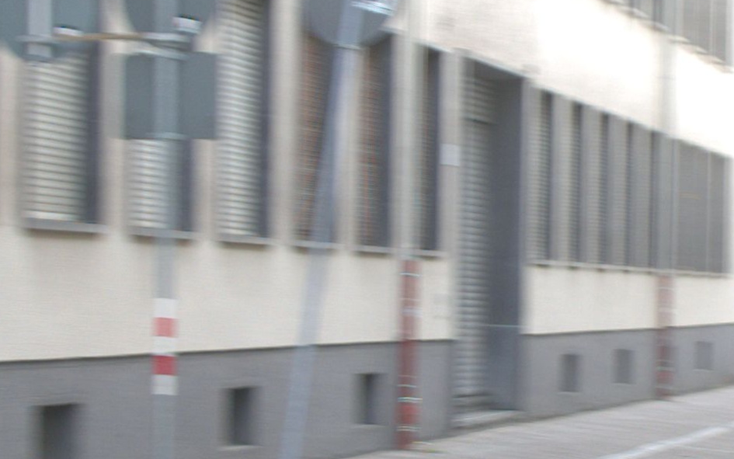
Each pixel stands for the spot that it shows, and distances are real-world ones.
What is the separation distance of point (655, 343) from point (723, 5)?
7.82 m

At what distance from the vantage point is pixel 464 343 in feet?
86.5

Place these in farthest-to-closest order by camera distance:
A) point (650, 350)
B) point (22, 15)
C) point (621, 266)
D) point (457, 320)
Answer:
point (650, 350), point (621, 266), point (457, 320), point (22, 15)

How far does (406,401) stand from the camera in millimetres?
24310

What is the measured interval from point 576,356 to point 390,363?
8.20 m

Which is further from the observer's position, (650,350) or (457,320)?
(650,350)

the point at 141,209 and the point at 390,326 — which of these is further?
the point at 390,326

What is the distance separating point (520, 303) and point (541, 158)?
1.62 metres

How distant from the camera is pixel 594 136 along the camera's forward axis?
109 ft

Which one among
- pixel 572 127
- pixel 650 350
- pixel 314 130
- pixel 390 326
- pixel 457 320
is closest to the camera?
pixel 314 130

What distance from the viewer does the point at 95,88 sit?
17405 mm

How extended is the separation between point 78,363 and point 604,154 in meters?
17.2

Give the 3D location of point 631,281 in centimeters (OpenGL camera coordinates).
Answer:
(348, -68, -3495)

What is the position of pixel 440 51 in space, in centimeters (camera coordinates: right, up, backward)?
(68, 164, -2471)

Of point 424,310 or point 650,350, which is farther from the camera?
point 650,350

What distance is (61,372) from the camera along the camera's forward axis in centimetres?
1649

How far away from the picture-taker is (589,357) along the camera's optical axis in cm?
3237

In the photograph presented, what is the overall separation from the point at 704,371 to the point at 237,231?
22.0 meters

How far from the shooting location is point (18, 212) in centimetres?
1586

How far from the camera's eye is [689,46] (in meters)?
38.7

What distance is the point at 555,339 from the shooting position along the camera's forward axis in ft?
100

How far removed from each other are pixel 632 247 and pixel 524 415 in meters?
6.64

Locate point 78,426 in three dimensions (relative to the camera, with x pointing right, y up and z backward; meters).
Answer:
(-1.87, -1.27, -17.22)
